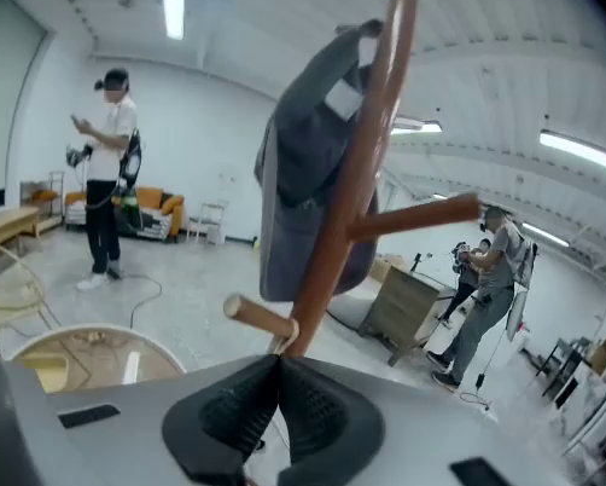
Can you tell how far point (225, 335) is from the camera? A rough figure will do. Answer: Roughly 1.2 m.
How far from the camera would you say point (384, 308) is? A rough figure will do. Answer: Roughly 1.8 m.
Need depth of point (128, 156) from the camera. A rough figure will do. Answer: Roughly 1.1 m.
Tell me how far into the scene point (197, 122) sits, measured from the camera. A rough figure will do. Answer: Roughly 2.9 m.
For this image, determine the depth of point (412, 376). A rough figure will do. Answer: Roughly 1.5 m.
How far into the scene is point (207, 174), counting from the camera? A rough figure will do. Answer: Roughly 3.3 m.
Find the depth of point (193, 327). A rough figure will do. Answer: Roughly 1.2 m.
